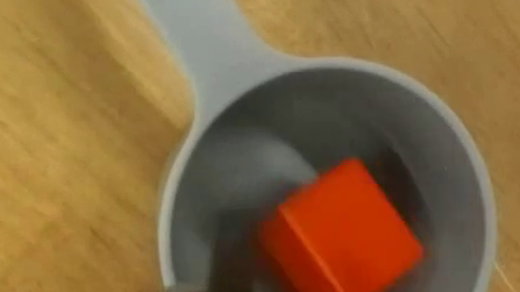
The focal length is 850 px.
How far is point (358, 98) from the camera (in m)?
0.224
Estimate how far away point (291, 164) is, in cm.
25.9
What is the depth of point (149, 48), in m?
0.253
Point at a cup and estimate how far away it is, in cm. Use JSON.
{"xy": [296, 113], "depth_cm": 24.7}
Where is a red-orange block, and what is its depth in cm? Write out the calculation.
Pixel: (342, 247)
Edges: (285, 283), (392, 206)
Apparent size = √((392 - 285)² + (283 - 206)²) = 132 px
True size ≈ 3.8 cm
Depth = focal length · true size / apparent size = 850 · 3.8 / 132 = 24.5 cm
